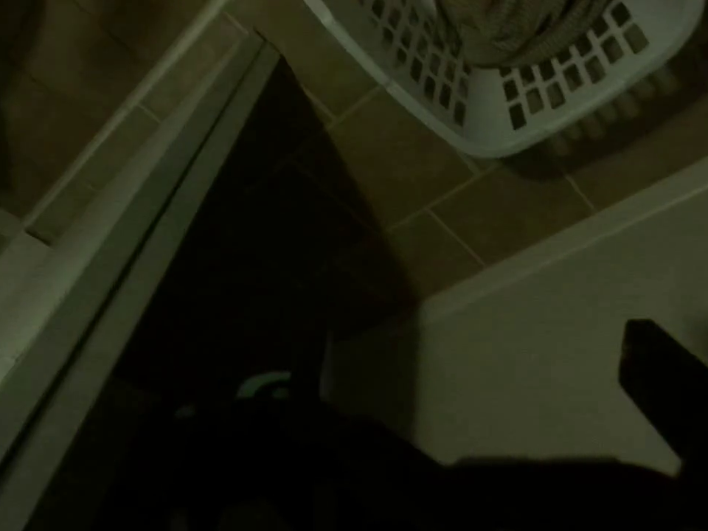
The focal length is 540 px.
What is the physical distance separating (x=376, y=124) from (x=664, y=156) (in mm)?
632

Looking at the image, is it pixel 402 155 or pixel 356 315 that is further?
pixel 356 315

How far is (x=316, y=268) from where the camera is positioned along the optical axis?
5.025 ft

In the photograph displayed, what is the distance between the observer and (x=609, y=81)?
0.819m

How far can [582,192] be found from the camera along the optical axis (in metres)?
1.236

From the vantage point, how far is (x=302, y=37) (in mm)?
1076

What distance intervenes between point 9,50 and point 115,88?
249 mm

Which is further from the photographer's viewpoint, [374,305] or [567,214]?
[374,305]

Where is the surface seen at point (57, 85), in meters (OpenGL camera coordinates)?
(-0.726, 0.444, -1.368)

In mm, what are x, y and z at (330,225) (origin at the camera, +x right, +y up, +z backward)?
(-61, 104, -1408)

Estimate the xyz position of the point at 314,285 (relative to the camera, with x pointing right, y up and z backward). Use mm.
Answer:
(-113, -57, -1579)

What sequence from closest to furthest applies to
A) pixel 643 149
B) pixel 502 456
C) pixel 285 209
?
pixel 502 456 → pixel 643 149 → pixel 285 209

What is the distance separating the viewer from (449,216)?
133.7cm

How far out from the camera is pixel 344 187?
1317mm

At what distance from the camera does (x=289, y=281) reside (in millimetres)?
1583

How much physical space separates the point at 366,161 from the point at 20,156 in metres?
1.020

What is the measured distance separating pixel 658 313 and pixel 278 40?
885 mm

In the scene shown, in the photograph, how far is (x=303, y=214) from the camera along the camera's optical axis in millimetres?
1395

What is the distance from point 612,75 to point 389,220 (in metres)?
0.656

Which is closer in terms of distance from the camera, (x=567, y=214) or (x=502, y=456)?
(x=502, y=456)

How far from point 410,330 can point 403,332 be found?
0.023 m

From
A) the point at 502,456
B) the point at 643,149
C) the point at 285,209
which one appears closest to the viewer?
the point at 502,456

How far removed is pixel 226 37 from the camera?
3.614 feet
